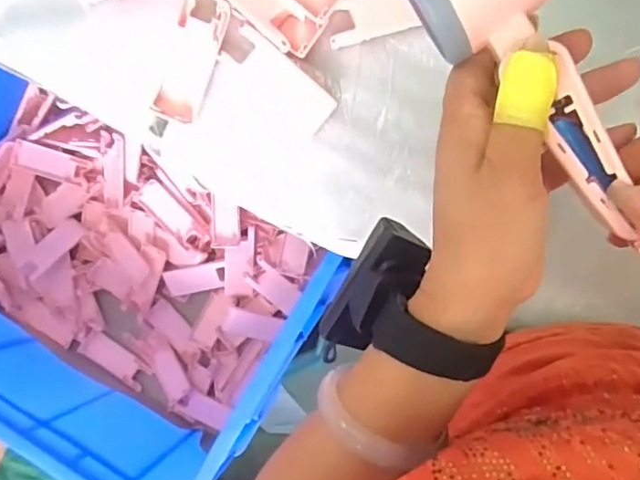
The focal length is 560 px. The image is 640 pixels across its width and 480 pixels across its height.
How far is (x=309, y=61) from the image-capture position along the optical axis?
0.481 m

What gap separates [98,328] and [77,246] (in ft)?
0.393

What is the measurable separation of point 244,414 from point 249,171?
24.8 centimetres

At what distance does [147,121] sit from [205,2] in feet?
0.368

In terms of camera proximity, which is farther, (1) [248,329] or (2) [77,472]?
(1) [248,329]

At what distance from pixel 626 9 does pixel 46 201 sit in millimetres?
740

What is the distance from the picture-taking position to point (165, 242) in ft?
2.600

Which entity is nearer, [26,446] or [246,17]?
[246,17]

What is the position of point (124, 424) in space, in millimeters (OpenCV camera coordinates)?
(-250, 239, 724)

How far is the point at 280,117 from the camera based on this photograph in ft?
1.599

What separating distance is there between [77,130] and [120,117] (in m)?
0.324

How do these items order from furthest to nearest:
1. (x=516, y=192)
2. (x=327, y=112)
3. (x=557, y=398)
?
(x=327, y=112) → (x=557, y=398) → (x=516, y=192)

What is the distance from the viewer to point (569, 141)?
245mm

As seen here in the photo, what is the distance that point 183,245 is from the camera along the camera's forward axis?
0.763 m

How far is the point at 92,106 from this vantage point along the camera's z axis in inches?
20.27

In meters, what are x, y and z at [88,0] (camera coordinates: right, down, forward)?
(-0.195, -0.202, 0.508)

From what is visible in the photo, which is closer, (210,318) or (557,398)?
(557,398)

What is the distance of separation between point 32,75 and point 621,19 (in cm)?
49.6

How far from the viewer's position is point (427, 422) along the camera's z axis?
26.3cm

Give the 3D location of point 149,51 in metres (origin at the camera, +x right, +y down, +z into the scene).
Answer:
(-0.144, -0.159, 0.501)

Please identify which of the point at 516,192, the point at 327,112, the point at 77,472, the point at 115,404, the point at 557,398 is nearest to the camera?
the point at 516,192

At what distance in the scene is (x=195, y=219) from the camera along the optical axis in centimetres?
76.8

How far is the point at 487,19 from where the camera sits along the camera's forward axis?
0.816 feet
